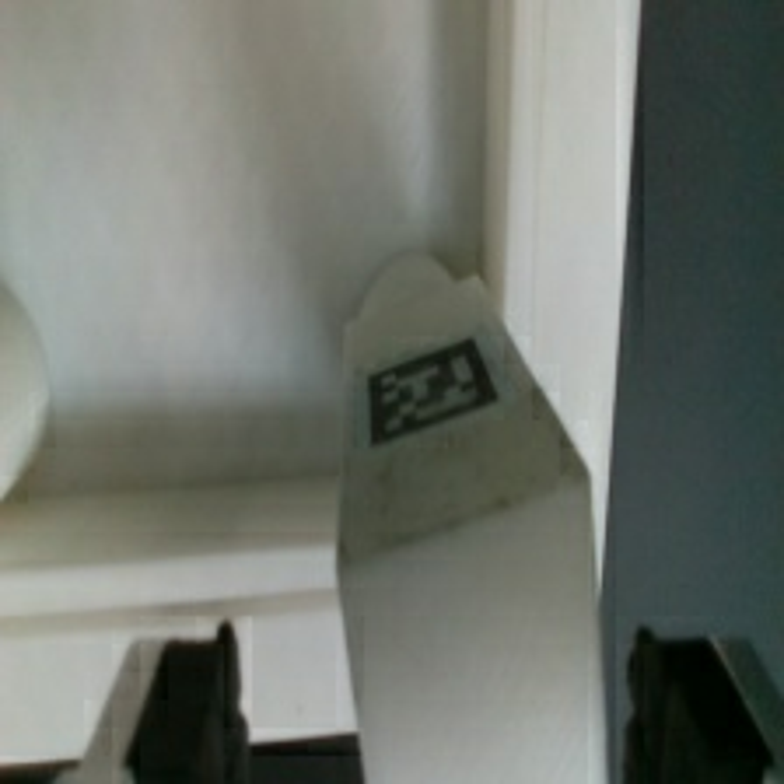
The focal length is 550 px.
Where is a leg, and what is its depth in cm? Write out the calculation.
Location: (474, 526)
Edges: (342, 529), (590, 514)
Size in pixels = sqrt((590 - 342)^2 + (529 - 514)^2) = 248 px
Physical size: about 3.1 cm
Depth = focal length * physical size / size in pixels = 550 * 3.1 / 248 = 6.9 cm
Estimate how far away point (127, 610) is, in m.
0.129
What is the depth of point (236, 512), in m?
0.141
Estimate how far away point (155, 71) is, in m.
0.136
